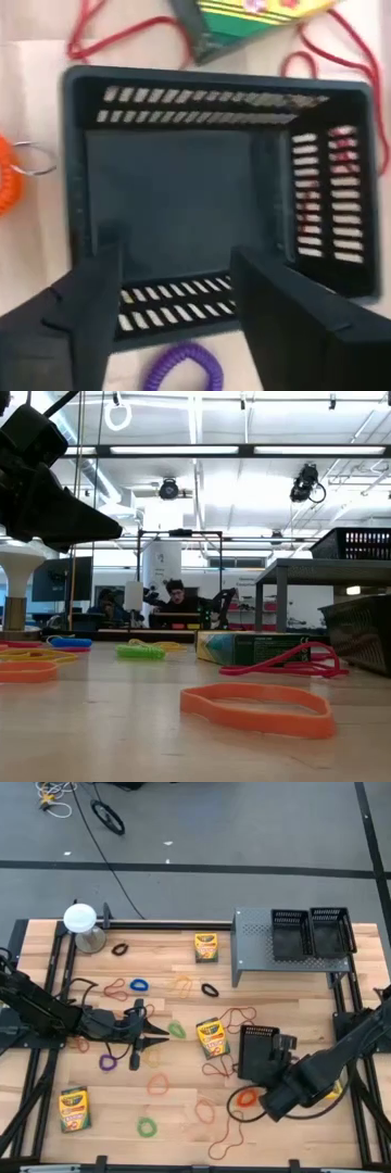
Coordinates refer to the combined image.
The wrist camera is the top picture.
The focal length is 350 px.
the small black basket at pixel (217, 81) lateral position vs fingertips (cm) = right by 2
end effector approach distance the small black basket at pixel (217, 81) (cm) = 6
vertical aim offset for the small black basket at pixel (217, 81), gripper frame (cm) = up by 5
